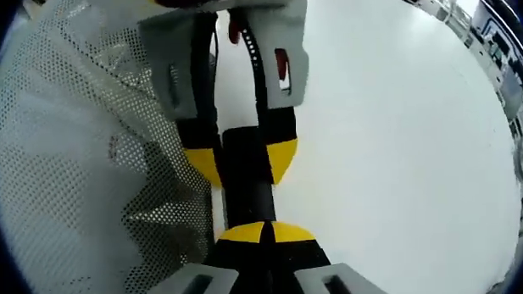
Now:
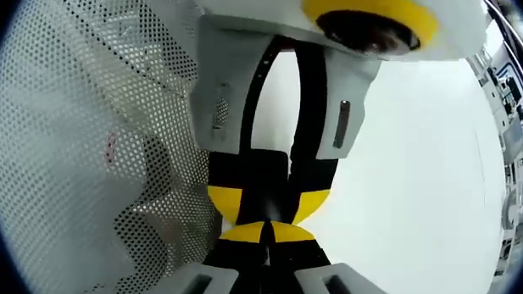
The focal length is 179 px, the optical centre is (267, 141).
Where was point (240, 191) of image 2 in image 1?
[211, 150]
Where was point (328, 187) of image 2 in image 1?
[294, 137]
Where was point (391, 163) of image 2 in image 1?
[372, 120]
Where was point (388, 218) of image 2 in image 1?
[382, 174]
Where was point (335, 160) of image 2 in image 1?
[290, 108]
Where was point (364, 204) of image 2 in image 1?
[351, 162]
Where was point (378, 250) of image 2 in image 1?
[379, 210]
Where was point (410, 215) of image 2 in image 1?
[408, 170]
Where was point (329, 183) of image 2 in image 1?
[293, 133]
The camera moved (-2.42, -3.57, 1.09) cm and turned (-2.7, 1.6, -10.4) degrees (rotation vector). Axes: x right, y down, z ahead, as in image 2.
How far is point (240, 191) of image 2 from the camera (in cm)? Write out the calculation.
In image 1: (211, 150)
Lens distortion: small
Without the rotation = (211, 150) rotated by (2.7, -1.6, 10.4) degrees = (206, 131)
Disparity in y = 131 - 191 = -60 px
Pixels from centre = 131 - 141 = -10 px
Depth = (focal length * move down - pixels from centre * move ahead) / disparity = (179 * (-3.57) - (-10) * 1.09) / (-60) = (-639.03 - (-10.9)) / (-60) = -628.13 / (-60) = 10.5 cm
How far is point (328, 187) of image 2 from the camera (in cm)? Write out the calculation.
In image 1: (294, 137)
Lens distortion: small
Without the rotation = (294, 137) rotated by (2.7, -1.6, 10.4) degrees = (290, 133)
Disparity in y = 133 - 187 = -54 px
Pixels from centre = 133 - 141 = -8 px
Depth = (focal length * move down - pixels from centre * move ahead) / disparity = (179 * (-3.57) - (-8) * 1.09) / (-54) = (-639.03 - (-8.72)) / (-54) = -630.31 / (-54) = 11.7 cm
